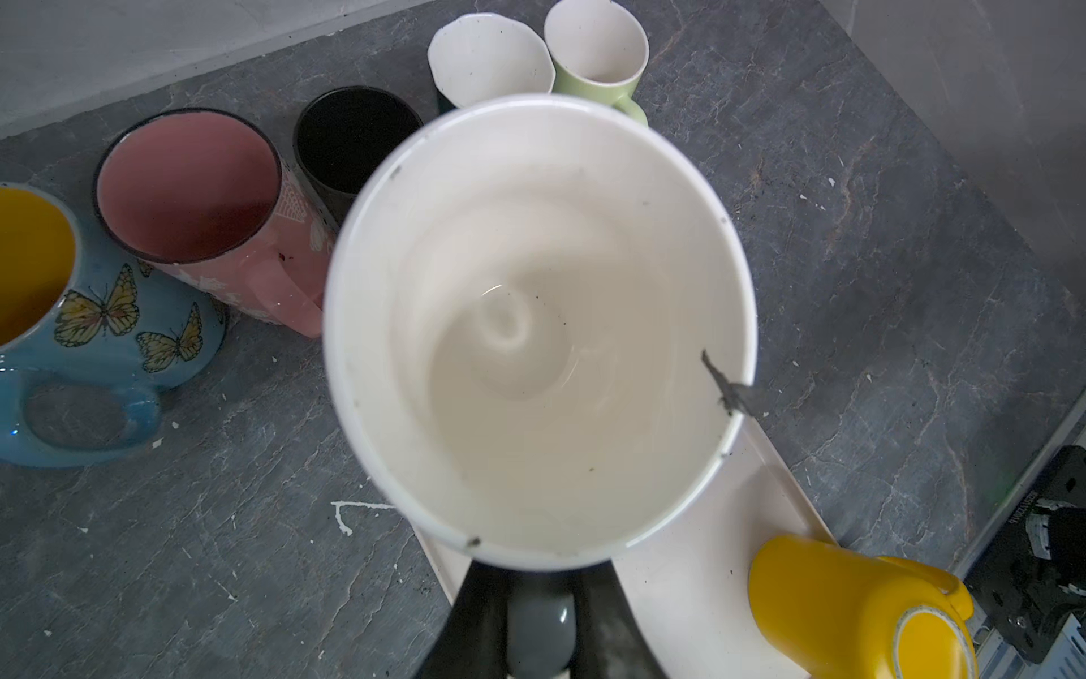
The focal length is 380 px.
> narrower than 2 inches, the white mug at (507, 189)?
no
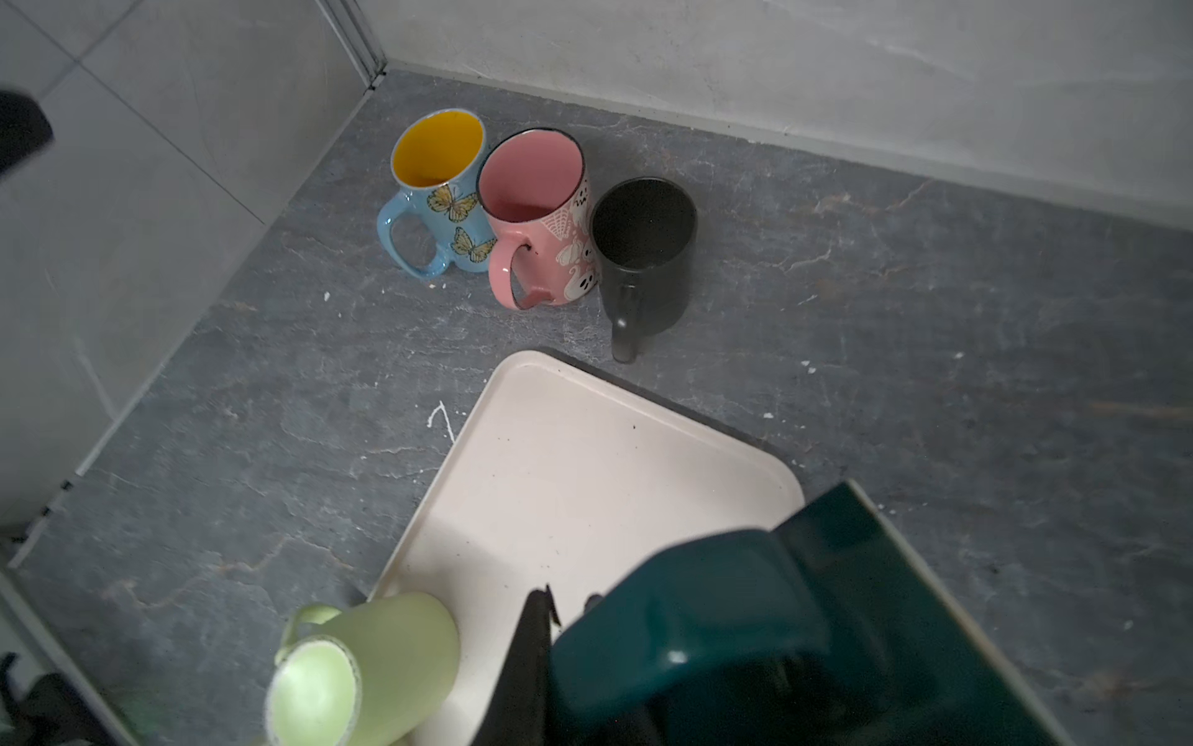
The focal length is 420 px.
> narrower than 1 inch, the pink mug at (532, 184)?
no
